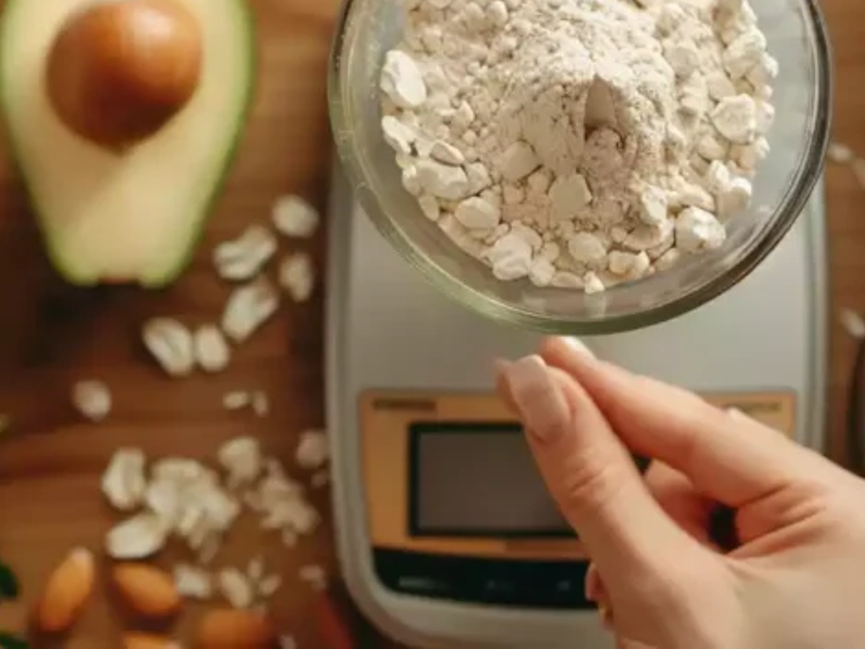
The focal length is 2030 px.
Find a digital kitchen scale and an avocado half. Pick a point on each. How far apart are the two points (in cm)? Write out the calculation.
Digital kitchen scale: pixel (473, 455), depth ≈ 61.9 cm
Avocado half: pixel (161, 166), depth ≈ 61.9 cm
Offset across the image ≈ 13.0 cm
Depth offset = 61.9 - 61.9 = 0.0 cm
Straight-line distance = √(offset across the image² + depth offset²) = √(13.0² + 0.0²) = 13.0 cm
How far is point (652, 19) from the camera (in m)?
0.524
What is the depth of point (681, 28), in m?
0.527
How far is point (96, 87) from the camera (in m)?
0.592
